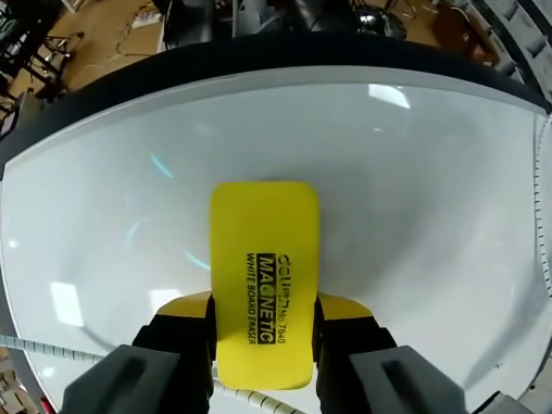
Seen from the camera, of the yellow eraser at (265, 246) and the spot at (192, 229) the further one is the spot at (192, 229).
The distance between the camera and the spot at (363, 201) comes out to 5.0 inches.
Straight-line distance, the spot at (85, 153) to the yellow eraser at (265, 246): 6.2 inches.
